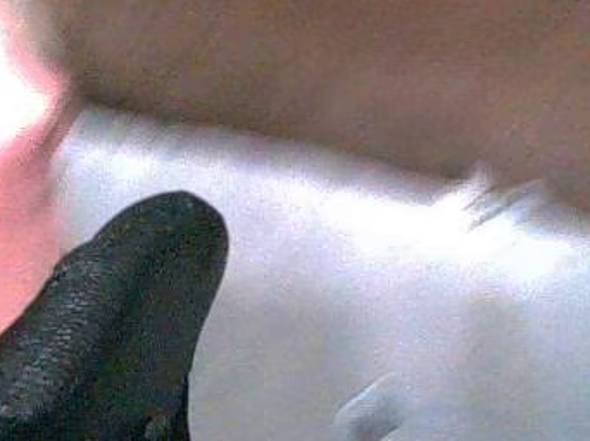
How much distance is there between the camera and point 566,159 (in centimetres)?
25.3

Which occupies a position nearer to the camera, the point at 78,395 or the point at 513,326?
the point at 78,395

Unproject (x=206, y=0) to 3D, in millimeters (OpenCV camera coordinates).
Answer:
(-43, -108, 347)

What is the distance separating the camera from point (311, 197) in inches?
10.00

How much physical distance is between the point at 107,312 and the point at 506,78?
235 millimetres

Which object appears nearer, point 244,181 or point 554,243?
point 554,243

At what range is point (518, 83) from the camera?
10.58 inches

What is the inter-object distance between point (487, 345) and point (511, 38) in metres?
0.138

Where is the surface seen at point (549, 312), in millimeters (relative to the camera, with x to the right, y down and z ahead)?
(77, 28, 207)

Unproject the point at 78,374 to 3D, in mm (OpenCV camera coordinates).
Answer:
(-19, 13, 65)

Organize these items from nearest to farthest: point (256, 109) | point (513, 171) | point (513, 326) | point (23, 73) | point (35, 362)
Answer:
point (35, 362)
point (513, 326)
point (513, 171)
point (256, 109)
point (23, 73)

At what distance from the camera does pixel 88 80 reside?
368 mm

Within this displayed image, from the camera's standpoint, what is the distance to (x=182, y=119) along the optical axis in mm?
324

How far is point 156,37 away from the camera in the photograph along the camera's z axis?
0.347m

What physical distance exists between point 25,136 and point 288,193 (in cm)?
17.7

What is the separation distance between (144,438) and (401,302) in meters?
0.157

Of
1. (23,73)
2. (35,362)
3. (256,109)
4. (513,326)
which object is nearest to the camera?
(35,362)

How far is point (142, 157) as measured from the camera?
28.8 cm

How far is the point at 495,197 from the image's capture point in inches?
10.05

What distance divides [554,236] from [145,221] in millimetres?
171

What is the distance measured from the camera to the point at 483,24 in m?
0.290

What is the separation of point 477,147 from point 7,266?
258 mm

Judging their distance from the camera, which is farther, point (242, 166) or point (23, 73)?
point (23, 73)
